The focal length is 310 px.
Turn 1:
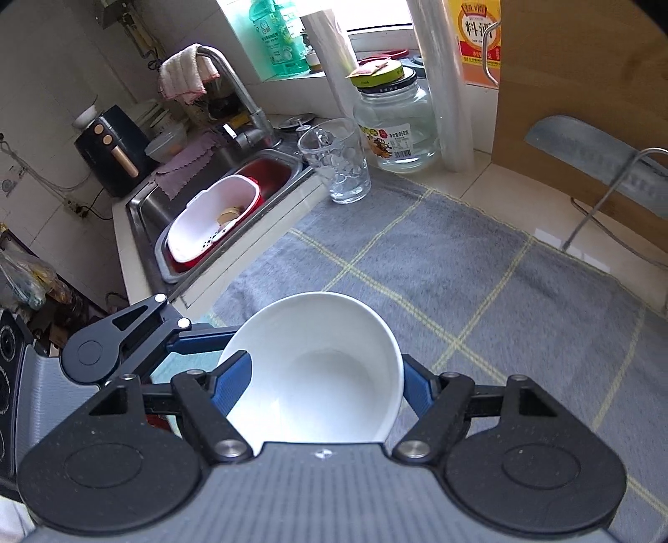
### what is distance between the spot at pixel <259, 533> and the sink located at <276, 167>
62.0cm

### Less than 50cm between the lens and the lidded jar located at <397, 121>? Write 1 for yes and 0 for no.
1

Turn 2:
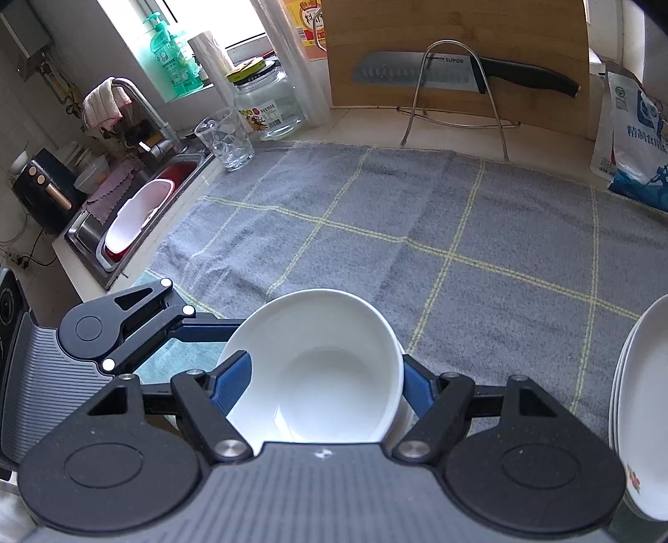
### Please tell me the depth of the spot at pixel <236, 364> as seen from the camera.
11.9cm

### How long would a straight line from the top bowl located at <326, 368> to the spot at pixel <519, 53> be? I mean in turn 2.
38.2cm

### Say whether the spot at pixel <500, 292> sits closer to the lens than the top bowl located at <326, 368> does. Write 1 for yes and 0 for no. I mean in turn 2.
0

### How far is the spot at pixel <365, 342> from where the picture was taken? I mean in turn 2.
15.5cm

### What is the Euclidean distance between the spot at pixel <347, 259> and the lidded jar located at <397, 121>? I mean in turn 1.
19.4cm

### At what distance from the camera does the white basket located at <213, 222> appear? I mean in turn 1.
63.8cm

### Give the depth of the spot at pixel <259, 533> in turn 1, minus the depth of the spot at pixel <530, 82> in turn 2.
-19.3cm

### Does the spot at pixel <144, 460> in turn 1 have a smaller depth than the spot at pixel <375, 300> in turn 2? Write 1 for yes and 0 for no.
1

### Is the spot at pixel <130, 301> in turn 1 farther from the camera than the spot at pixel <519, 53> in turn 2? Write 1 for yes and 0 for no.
1

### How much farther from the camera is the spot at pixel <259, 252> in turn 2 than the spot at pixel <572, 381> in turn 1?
17.8cm

